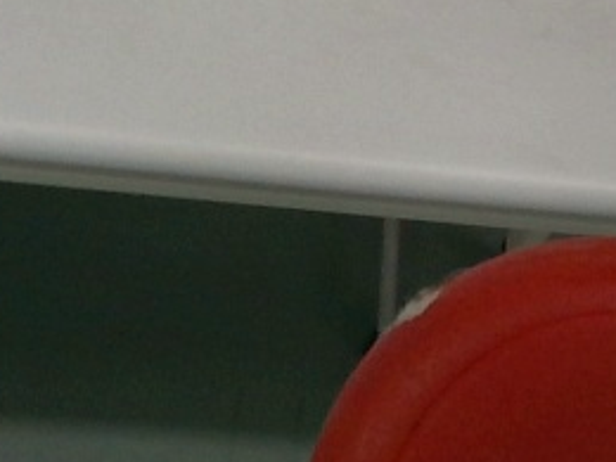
1. When you look at this photo, can you tell me which of the two, the point at (385, 140) or the point at (607, 1), is positioned farther away from the camera that took it?
point at (607, 1)
2. Any idea how far the point at (607, 1) is from the point at (385, 140)? I need it in cm.
17.8
3. From where this photo was taken, how far away is the point at (138, 107)? I need it in cm.
44.2
4. What's the camera's distance to the point at (1, 129)? I need it in cm.
43.1
5. Checking: how far is the point at (598, 55) from the point at (36, 53)? I need it in cm.
27.6
6. I'm wondering how far the point at (1, 129) is from the point at (117, 119). I need it in cm.
4.6
7. Does the point at (598, 55) sit beyond the 100 cm mark from the camera?
No
8. Tell me the distance between the camera and the point at (36, 53). I need it in cm.
45.8
